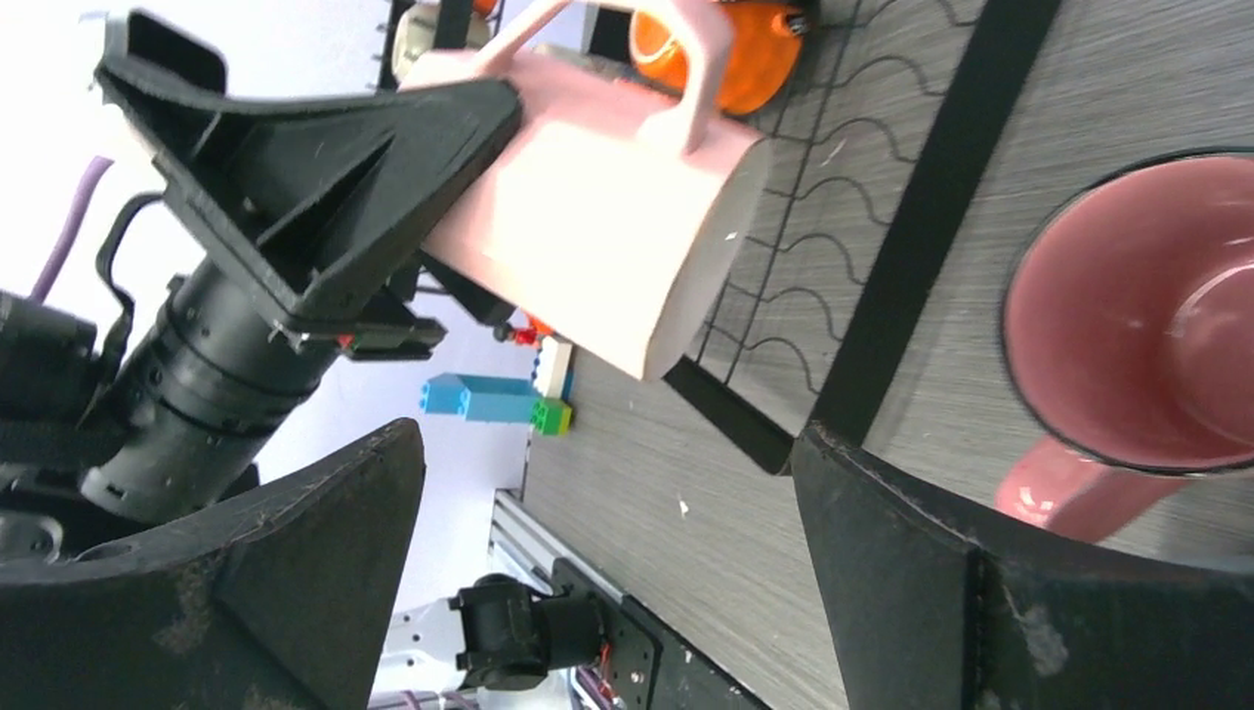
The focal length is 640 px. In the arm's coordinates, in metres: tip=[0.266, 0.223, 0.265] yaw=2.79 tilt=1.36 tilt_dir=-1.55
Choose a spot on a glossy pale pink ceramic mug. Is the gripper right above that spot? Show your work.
Glossy pale pink ceramic mug: pixel (1130, 295)
Going straight down, the gripper lands at: (1104, 484)
Error right in the picture ≈ 0.046 m
Error up in the picture ≈ 0.057 m
Picture right, in the arm's axes = (cos(yaw), sin(yaw)) = (cos(2.79), sin(2.79)) = (-0.939, 0.344)
Picture up, in the arm's axes = (-sin(yaw), cos(yaw)) = (-0.344, -0.939)
Move = error right · picture right + error up · picture up = 0.046 · (-0.939, 0.344) + 0.057 · (-0.344, -0.939) = (-0.063, -0.038) m
New position = tip + move = (0.266, 0.223) + (-0.063, -0.038) = (0.203, 0.185) m
Distance to move = √((-0.063)² + (-0.038)²) = 0.074 m
Lined up (within 0.02 m)? 0.074 ≥ 0.02, so no
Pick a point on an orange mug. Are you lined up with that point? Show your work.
Orange mug: pixel (754, 40)
Going straight down, the gripper lands at: (1104, 484)
Error right in the picture ≈ -0.112 m
Error up in the picture ≈ 0.283 m
Picture right, in the arm's axes = (cos(yaw), sin(yaw)) = (cos(2.79), sin(2.79)) = (-0.939, 0.344)
Picture up, in the arm's axes = (-sin(yaw), cos(yaw)) = (-0.344, -0.939)
Move = error right · picture right + error up · picture up = -0.112 · (-0.939, 0.344) + 0.283 · (-0.344, -0.939) = (0.008, -0.304) m
New position = tip + move = (0.266, 0.223) + (0.008, -0.304) = (0.274, -0.081) m
Distance to move = √(0.008² + (-0.304)²) = 0.304 m
Lined up (within 0.02 m)? 0.304 ≥ 0.02, so no
